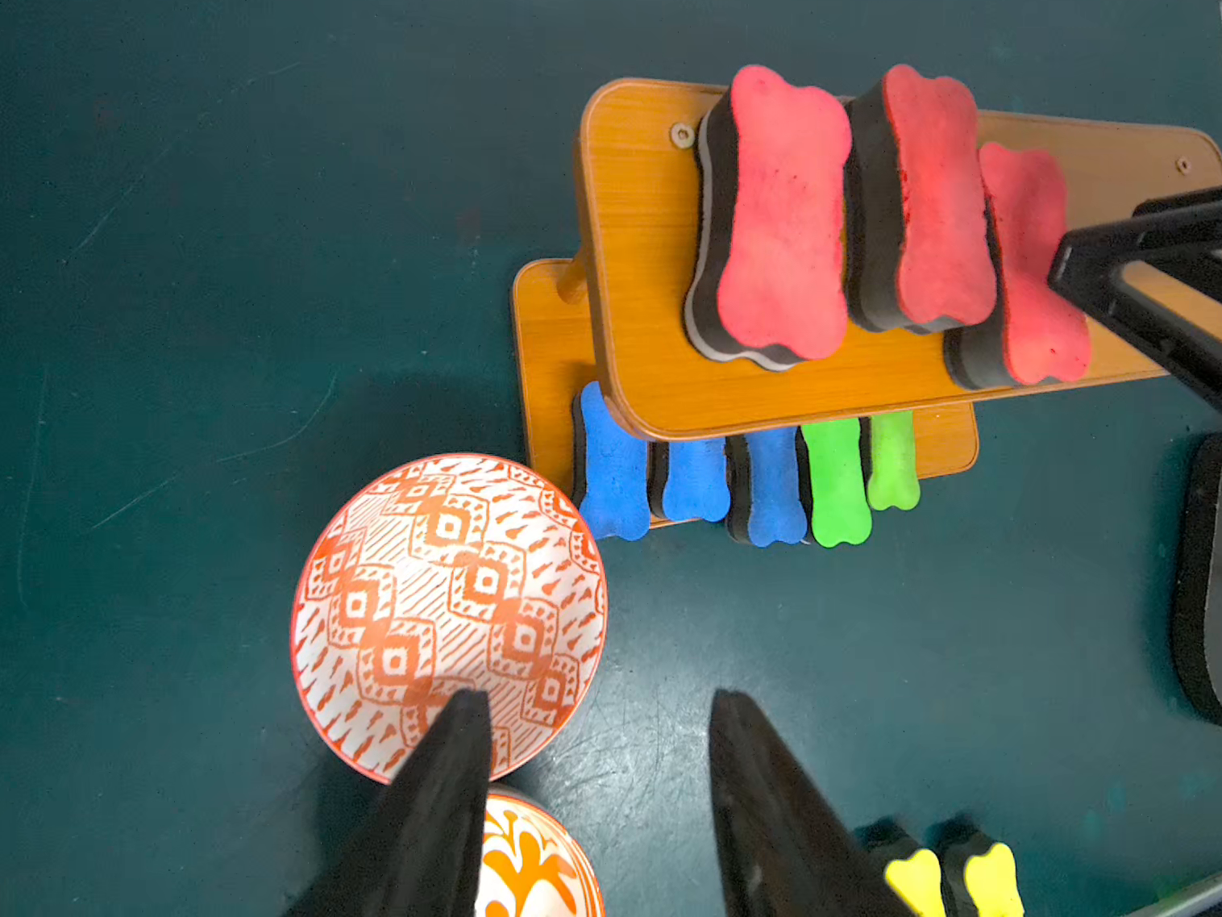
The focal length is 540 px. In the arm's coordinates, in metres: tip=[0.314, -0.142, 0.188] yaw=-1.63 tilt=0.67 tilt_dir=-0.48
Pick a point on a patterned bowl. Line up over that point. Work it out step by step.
Patterned bowl: pixel (451, 585)
Where the gripper would land: (494, 585)
Error right in the picture: about -0.019 m
Error up in the picture: about 0.001 m
Picture right, in the arm's axes = (cos(yaw), sin(yaw)) = (cos(-1.63), sin(-1.63)) = (-0.059, -0.998)
Picture up, in the arm's axes = (-sin(yaw), cos(yaw)) = (0.998, -0.059)
Move = error right * picture right + error up * picture up = -0.019 * (-0.059, -0.998) + 0.001 * (0.998, -0.059) = (0.002, 0.019) m
Goal = tip + move = (0.314, -0.142) + (0.002, 0.019) = (0.316, -0.123) m
Length of the move = sqrt(0.002^2 + 0.019^2) = 0.019 m
Lined up before moving (within 0.02 m)? 0.019 < 0.02, so yes
